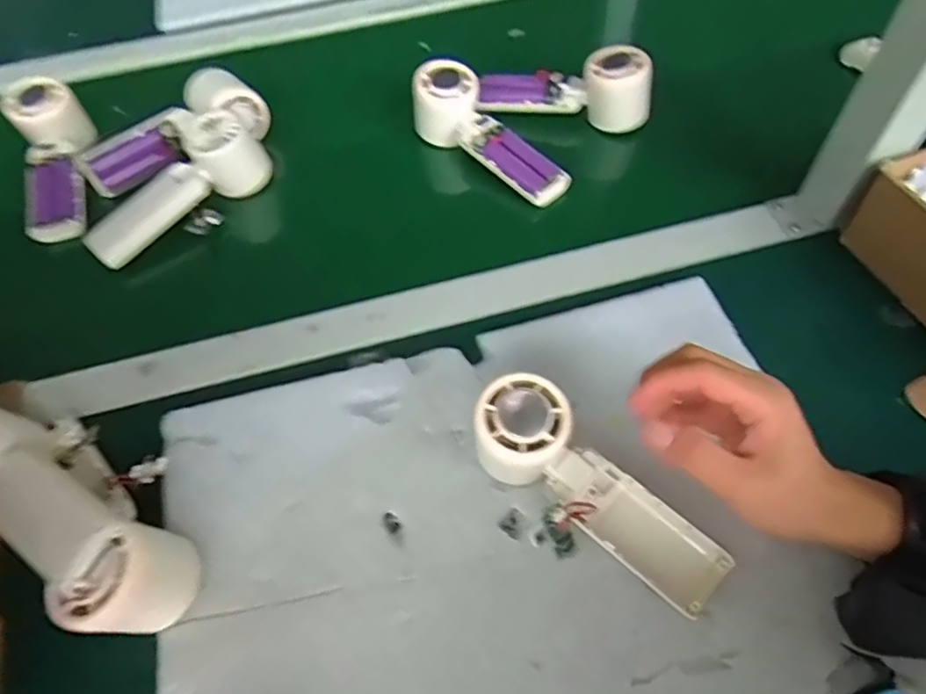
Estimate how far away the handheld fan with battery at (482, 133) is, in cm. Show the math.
Endpoints: (417, 67), (547, 206)
True size ≈ 17.2 cm
Size in the image = sqrt((547 - 417)^2 + (206 - 67)^2) = 190 px
Focal length ≈ 620 px
Distance from the camera = focal length * true size / size in the image = 620 * 17.2 / 190 = 56.1 cm
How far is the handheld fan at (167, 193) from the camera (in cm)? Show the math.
Endpoints: (83, 241), (261, 143)
True size ≈ 17.3 cm
Size in the image = sqrt((261 - 83)^2 + (241 - 143)^2) = 203 px
Distance from the camera = focal length * true size / size in the image = 620 * 17.3 / 203 = 52.8 cm
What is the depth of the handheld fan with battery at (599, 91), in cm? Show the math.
Endpoints: (479, 78), (651, 99)
True size ≈ 16.2 cm
Size in the image = sqrt((651 - 479)^2 + (99 - 78)^2) = 173 px
Distance from the camera = focal length * true size / size in the image = 620 * 16.2 / 173 = 58.1 cm
